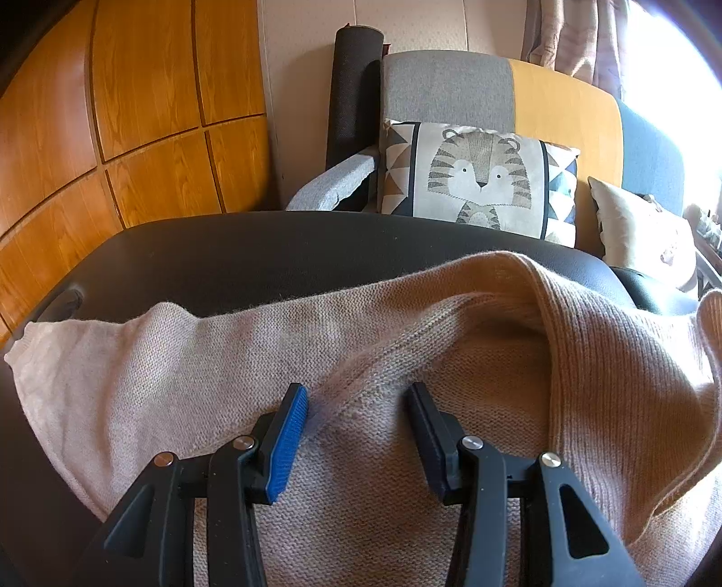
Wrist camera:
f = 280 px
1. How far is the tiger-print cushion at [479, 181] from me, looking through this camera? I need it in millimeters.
It's roughly 538 millimeters from the lens.
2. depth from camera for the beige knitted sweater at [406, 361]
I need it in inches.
4.8 inches from the camera.
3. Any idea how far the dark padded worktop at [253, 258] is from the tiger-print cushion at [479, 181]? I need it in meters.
The distance is about 0.540 meters.
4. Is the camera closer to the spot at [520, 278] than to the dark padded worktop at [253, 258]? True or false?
true
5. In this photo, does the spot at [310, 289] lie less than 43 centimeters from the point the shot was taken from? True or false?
true
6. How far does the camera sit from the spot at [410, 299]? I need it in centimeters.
Its depth is about 15.9 centimeters.
